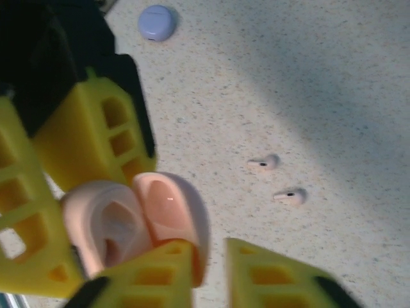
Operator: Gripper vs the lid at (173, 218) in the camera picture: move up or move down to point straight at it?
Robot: up
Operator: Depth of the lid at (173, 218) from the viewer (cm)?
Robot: 8.3
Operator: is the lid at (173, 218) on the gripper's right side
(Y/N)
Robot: N
